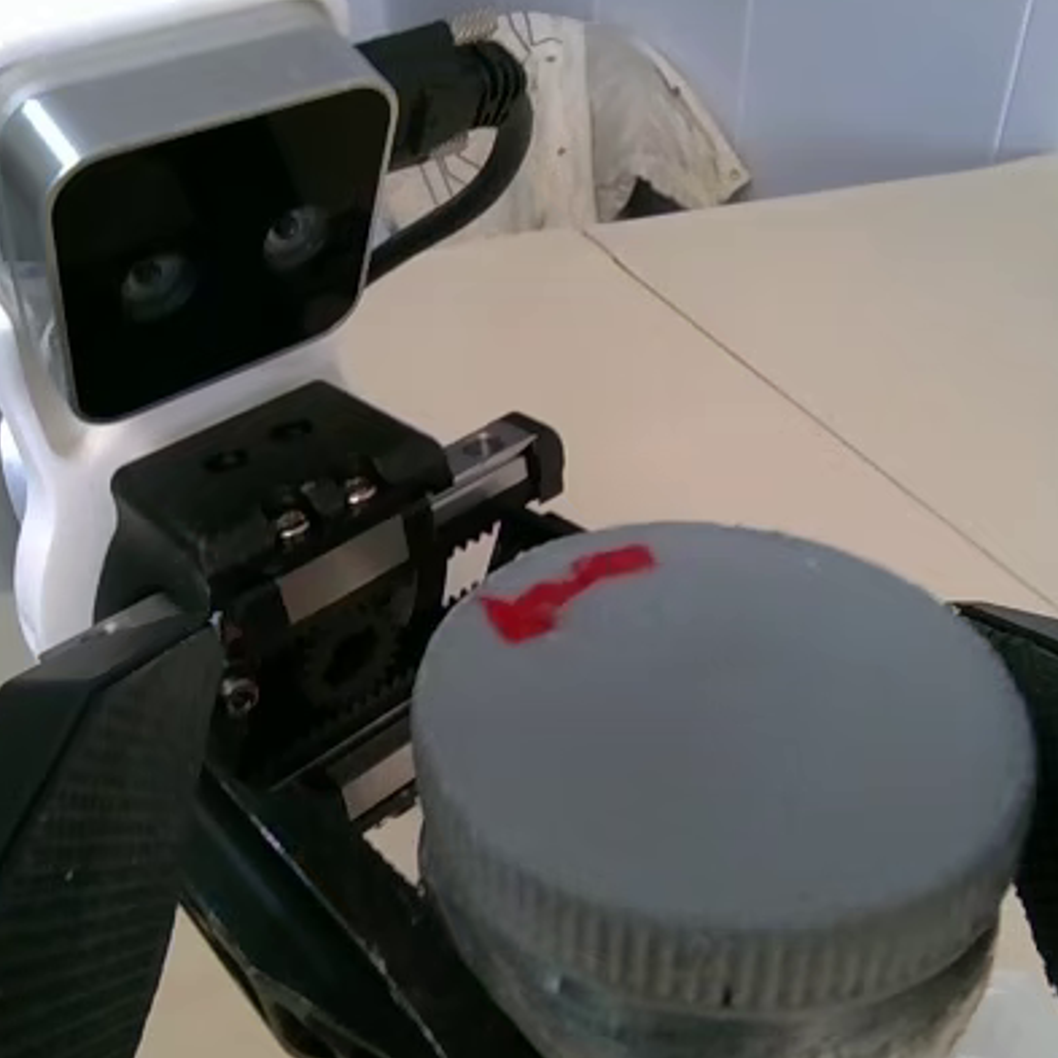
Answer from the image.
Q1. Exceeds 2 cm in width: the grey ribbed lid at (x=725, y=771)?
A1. Yes.

